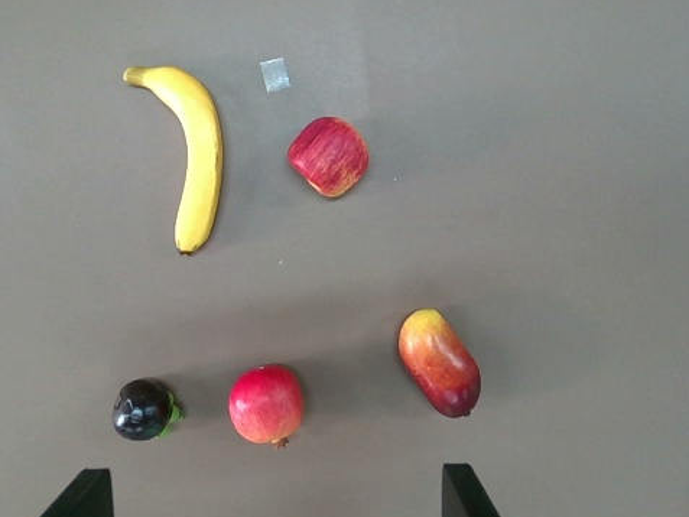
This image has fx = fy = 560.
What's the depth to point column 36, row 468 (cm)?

That's 61.3 cm.

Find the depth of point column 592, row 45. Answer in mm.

I'd say 578 mm.

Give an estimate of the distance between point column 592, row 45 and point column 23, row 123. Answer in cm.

I'd say 58.4 cm.

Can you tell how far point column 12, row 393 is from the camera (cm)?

59.8 cm from the camera.

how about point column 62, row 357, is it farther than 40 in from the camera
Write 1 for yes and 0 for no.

0

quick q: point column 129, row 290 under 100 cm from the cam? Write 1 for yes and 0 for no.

1

